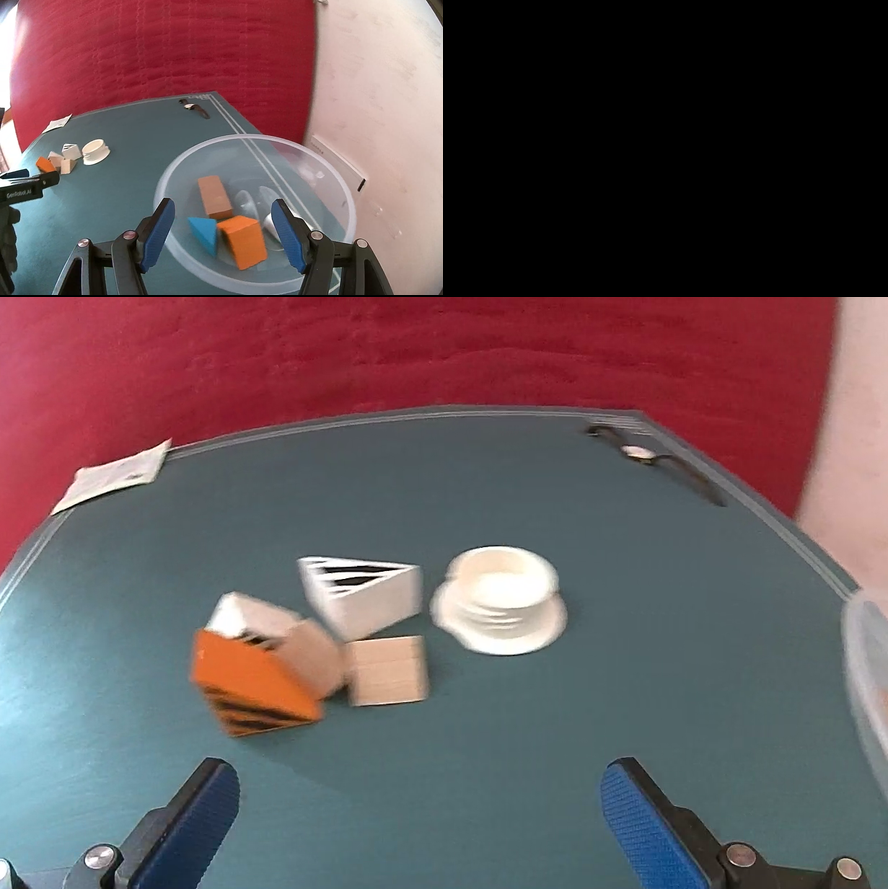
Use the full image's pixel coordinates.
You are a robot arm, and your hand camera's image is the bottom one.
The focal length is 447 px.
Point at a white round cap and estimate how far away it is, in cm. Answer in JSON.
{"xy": [500, 598], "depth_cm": 20.6}
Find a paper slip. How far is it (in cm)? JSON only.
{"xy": [114, 476], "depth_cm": 39.9}
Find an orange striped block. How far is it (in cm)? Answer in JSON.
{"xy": [251, 681], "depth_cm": 16.8}
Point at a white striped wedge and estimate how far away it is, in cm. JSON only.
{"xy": [367, 588], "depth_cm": 20.1}
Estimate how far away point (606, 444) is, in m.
0.422
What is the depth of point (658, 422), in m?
0.547
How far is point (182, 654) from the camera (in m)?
0.213
